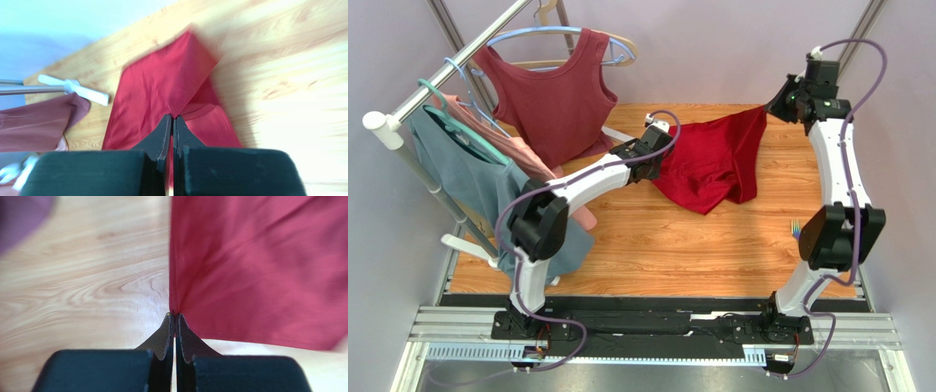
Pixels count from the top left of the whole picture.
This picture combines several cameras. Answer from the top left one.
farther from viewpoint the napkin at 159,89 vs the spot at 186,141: the napkin at 159,89
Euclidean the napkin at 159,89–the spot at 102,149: 28 cm
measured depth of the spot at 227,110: 38 cm
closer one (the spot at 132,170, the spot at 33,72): the spot at 132,170
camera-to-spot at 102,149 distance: 55 cm
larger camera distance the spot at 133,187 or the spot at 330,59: the spot at 330,59
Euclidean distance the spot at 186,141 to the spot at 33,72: 87 cm
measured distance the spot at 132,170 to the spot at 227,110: 37 cm
